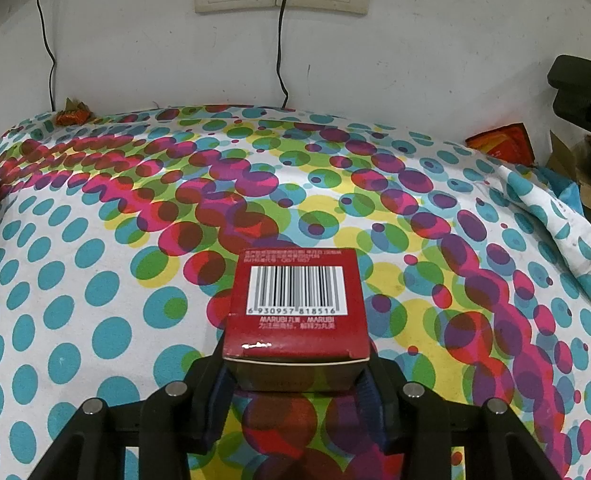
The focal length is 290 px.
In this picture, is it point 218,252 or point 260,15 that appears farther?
point 260,15

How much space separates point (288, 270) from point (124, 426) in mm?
74

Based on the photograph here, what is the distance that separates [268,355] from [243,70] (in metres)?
0.292

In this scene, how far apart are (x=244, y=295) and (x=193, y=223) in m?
0.101

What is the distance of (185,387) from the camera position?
0.071 metres

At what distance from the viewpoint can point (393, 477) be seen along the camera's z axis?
83mm

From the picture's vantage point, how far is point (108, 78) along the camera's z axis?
284 millimetres

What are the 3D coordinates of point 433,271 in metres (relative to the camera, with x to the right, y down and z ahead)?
(0.081, 0.018, 0.156)

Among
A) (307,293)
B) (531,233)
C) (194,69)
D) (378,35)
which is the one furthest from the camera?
(194,69)

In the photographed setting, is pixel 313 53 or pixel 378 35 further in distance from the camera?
pixel 313 53

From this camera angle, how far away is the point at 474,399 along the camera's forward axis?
0.104m

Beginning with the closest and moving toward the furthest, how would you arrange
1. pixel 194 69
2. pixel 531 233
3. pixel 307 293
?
pixel 307 293 < pixel 531 233 < pixel 194 69

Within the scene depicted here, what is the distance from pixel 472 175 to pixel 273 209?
19.1cm

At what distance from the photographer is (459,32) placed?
0.635 feet

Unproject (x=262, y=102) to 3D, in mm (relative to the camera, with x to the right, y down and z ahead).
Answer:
(-36, -153, 296)

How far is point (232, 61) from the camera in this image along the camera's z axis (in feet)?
0.867

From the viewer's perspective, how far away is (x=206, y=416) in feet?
0.210

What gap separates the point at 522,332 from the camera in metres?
0.127

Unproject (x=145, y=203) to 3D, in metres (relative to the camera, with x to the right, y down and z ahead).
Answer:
(-0.108, -0.028, 0.190)

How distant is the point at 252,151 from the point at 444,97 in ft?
0.673

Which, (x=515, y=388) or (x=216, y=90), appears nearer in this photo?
(x=515, y=388)

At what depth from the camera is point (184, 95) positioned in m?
0.299

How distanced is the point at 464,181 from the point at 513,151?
11.4cm
